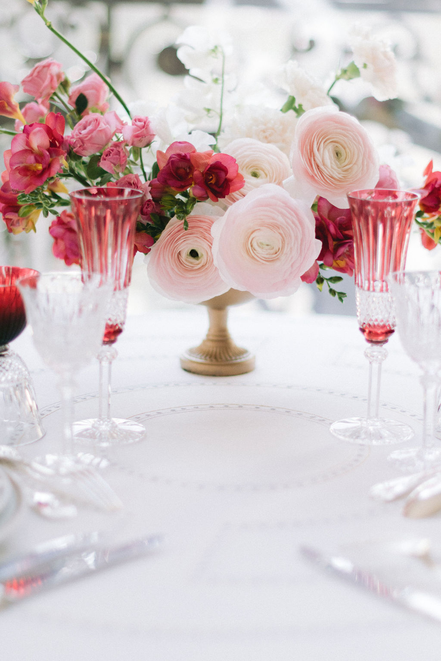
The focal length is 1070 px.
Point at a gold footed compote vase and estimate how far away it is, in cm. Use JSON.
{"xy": [219, 341], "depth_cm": 114.7}
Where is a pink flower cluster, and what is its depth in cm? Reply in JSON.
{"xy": [196, 173], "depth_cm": 97.2}
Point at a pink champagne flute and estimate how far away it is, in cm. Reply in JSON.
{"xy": [116, 267], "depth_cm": 92.7}
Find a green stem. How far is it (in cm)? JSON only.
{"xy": [81, 56], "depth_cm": 102.2}
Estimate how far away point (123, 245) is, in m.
0.923
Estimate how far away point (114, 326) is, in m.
0.941
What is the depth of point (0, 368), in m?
0.942
